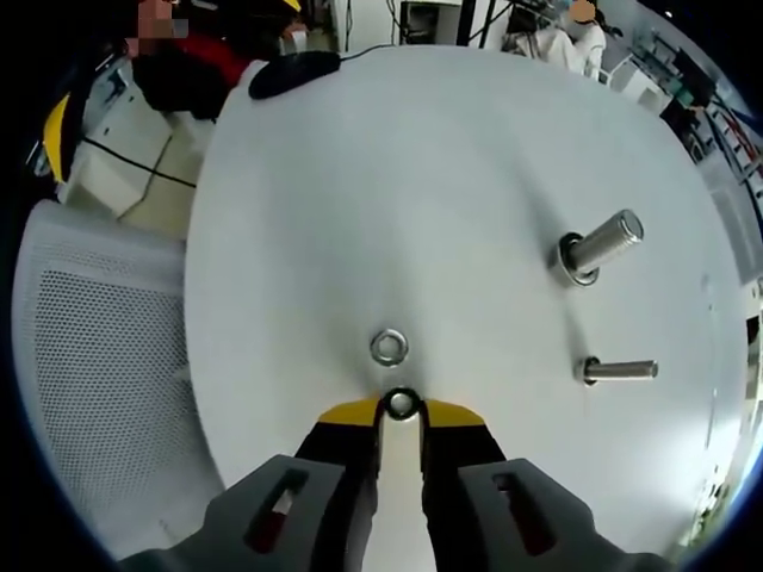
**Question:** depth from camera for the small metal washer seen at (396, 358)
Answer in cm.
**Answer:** 12.6

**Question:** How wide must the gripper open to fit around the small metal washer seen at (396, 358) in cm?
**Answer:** 1.9

